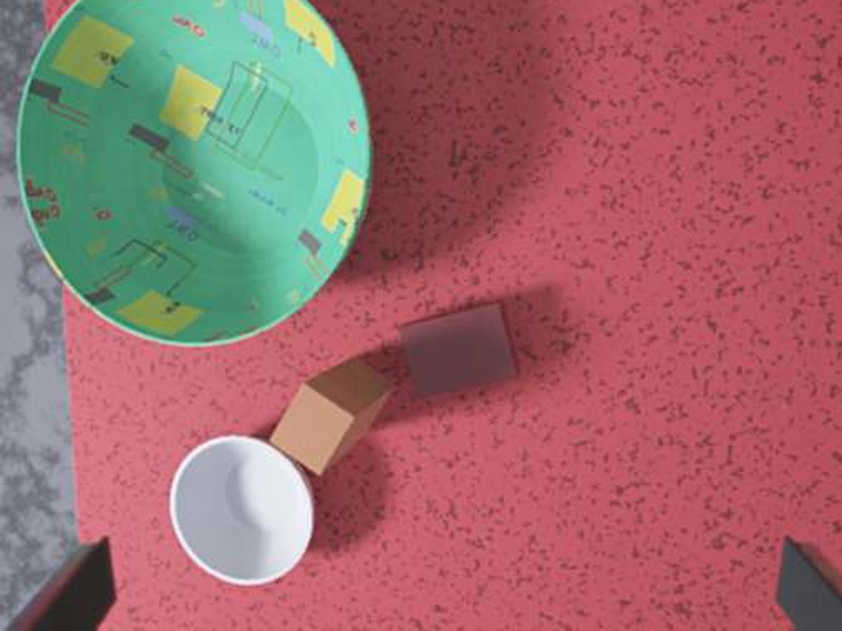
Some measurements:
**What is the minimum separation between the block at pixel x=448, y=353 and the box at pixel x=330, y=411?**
2 cm

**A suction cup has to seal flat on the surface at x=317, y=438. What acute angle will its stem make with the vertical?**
0°

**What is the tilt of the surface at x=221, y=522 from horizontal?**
43°

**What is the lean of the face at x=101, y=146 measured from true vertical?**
45°

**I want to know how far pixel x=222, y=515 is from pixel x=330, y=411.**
18 cm

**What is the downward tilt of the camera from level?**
77°

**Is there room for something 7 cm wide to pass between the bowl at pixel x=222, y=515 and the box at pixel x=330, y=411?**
No

